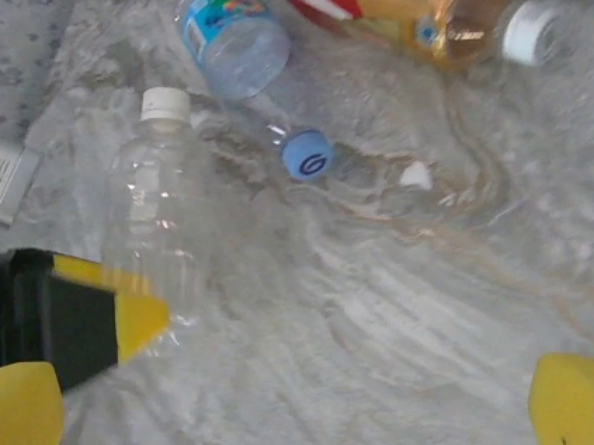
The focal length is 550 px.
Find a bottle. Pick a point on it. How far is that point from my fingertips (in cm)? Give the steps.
Where the fingertips would meet: pixel (295, 385), depth ≈ 9.3 cm
Bottle: pixel (236, 42), depth ≈ 38.7 cm
Ahead = object depth - fingertip depth = 38.7 - 9.3 = 29.4 cm
Right of the fingertips ≈ -3.9 cm
Down from the fingertips ≈ -13.0 cm
Straight-line distance = √(ahead² + right² + down²) = √(29.4² + (-3.9)² + (-13.0)²) = 32.4 cm
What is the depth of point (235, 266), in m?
0.41
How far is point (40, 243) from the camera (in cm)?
58.4
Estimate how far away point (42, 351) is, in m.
0.25
